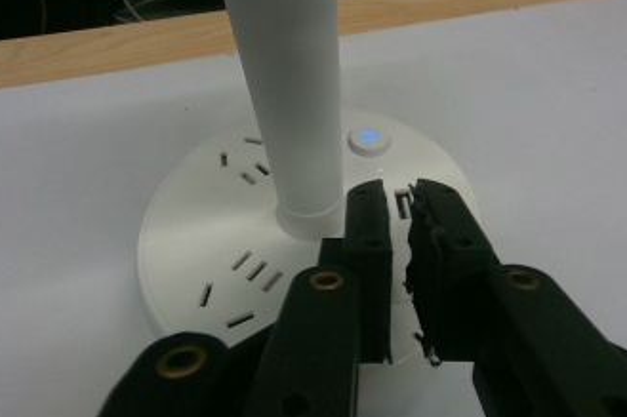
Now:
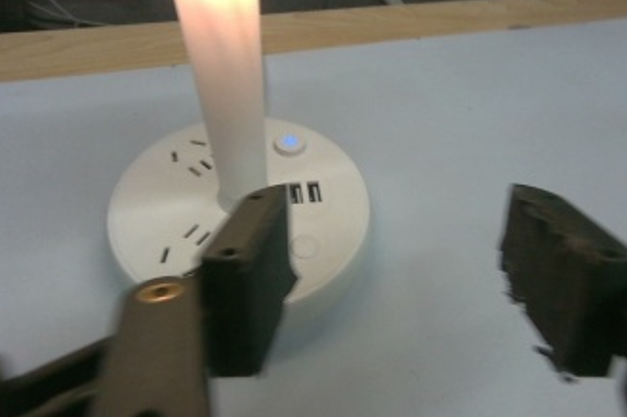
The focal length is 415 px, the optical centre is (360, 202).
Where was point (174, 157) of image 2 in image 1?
[223, 160]
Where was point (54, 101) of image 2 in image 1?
[101, 99]
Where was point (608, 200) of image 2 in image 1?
out of view
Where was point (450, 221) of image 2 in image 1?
[586, 242]
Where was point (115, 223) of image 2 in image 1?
[147, 249]
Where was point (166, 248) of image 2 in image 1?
[209, 285]
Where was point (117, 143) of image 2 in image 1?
[165, 145]
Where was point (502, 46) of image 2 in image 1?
[626, 11]
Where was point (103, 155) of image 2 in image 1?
[149, 158]
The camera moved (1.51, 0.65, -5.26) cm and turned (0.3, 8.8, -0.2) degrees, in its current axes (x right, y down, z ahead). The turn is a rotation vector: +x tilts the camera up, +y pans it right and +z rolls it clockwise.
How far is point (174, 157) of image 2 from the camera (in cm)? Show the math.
In image 1: (223, 160)
Lens distortion: small
Corrected for the turn = (223, 160) rotated by (-0.3, -8.8, 0.2) degrees = (148, 159)
Parallax in x = 148 - 174 = -26 px
Pixels from centre = 148 - 360 = -212 px
Depth = (focal length × move right - pixels from centre × move ahead) / parallax = (415 × 1.51 - (-212) × (-5.26)) / (-26) = (626.65 - 1115.12) / (-26) = -488.47 / (-26) = 18.8 cm
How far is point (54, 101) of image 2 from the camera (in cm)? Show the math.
In image 1: (101, 99)
Lens distortion: small
Corrected for the turn = (101, 99) rotated by (-0.3, -8.8, 0.2) degrees = (3, 88)
Parallax in x = 3 - 54 = -51 px
Pixels from centre = 3 - 360 = -357 px
Depth = (focal length × move right - pixels from centre × move ahead) / parallax = (415 × 1.51 - (-357) × (-5.26)) / (-51) = (626.65 - 1877.82) / (-51) = -1251.17 / (-51) = 24.5 cm
